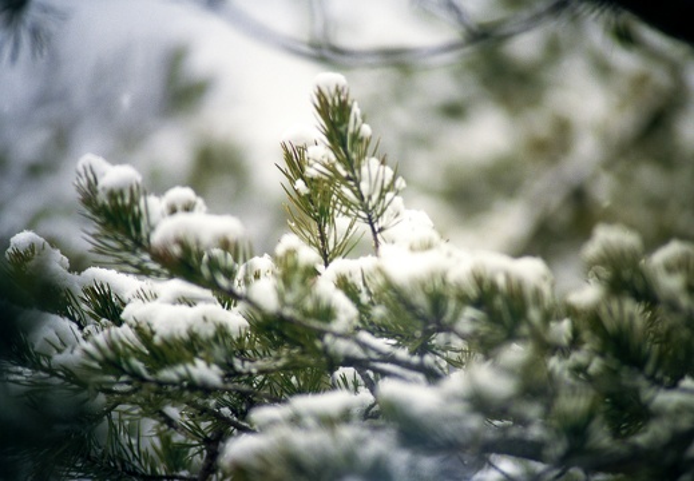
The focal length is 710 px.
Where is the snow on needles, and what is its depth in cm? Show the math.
Location: (197, 233)
Edges: (151, 237), (244, 229)
Size in the image = √((244 - 151)² + (237 - 229)²) = 93 px
Physical size ≈ 7.0 cm
Distance = focal length × physical size / size in the image = 710 × 7.0 / 93 = 53.4 cm
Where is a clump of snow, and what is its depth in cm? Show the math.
Location: (183, 319)
Edges: (121, 315), (248, 325)
Size in the image = √((248 - 121)² + (325 - 315)²) = 127 px
Physical size ≈ 11.2 cm
Distance = focal length × physical size / size in the image = 710 × 11.2 / 127 = 62.6 cm
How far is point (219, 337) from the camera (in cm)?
62.1
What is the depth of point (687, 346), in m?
0.512
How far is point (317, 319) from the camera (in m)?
0.571
